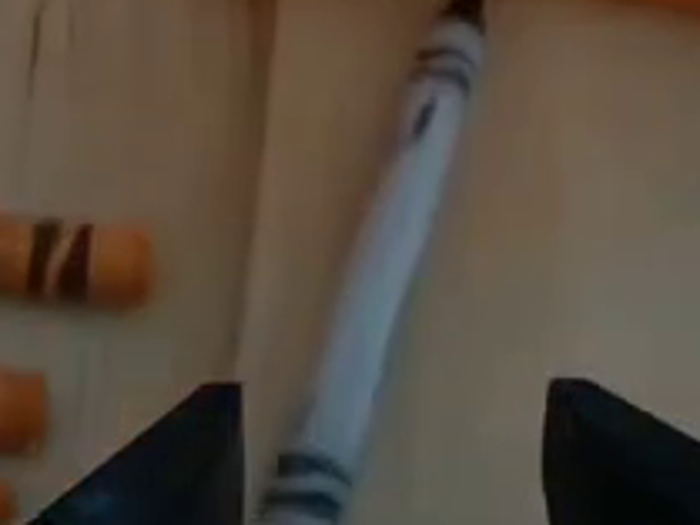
camera proximity the spot at pixel (688, 409) vs the spot at pixel (587, 71):
The spot at pixel (688, 409).
camera depth of the spot at pixel (132, 78):
14.0 cm.
the spot at pixel (239, 178) depth estimate:
13.7 cm.
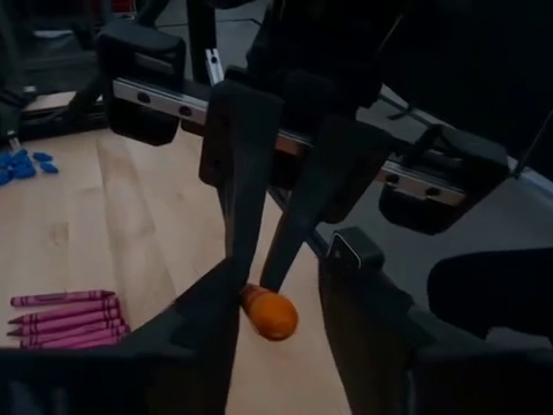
camera proximity the spot at pixel (122, 25) vs the spot at pixel (501, 23):
The spot at pixel (122, 25).
camera depth of the spot at pixel (509, 17):
212.0 cm.
the spot at pixel (173, 178) depth estimate:
50.1 cm.
